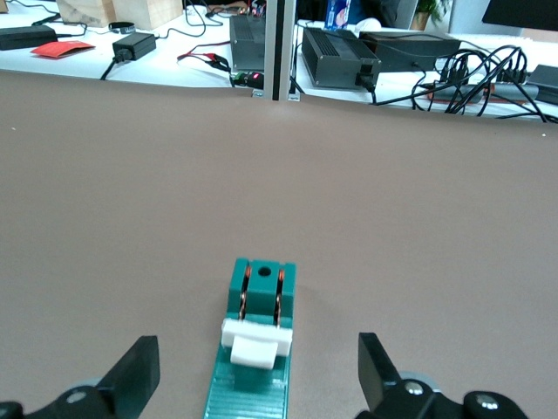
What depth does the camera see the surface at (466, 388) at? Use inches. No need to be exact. Approximately 9 inches.
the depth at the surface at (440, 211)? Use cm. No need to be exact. Approximately 36 centimeters.
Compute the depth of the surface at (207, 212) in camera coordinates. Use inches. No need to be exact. Approximately 13 inches.
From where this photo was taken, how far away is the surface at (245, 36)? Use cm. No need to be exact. Approximately 66 centimeters.
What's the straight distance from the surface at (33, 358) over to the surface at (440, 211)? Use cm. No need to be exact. Approximately 37 centimeters.
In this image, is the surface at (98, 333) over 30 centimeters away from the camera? Nope.
